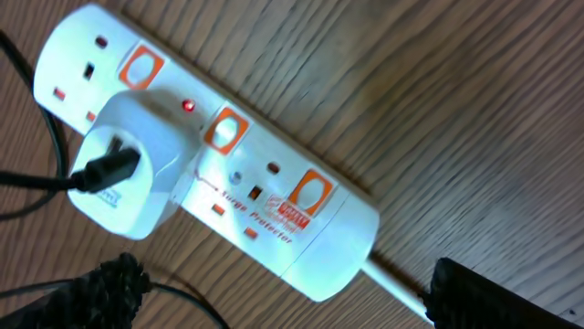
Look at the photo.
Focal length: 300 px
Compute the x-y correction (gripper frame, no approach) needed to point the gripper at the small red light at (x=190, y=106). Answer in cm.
5.1 cm to the left, then 3.5 cm up
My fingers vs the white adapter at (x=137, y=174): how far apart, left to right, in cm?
6.7 cm to the left
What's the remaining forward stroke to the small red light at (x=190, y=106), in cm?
about 7.8 cm
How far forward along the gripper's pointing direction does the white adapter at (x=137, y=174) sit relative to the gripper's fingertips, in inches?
about 1.7 in
